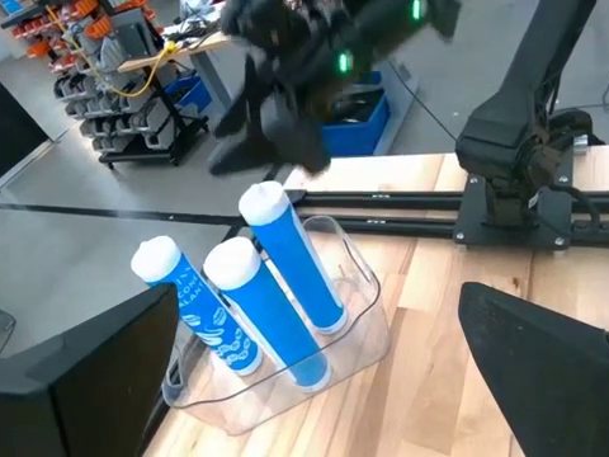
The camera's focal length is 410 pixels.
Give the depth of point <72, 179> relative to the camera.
Approx. 3.5 metres
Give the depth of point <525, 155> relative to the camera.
Approx. 0.4 metres
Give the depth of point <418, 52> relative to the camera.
Approx. 2.8 metres
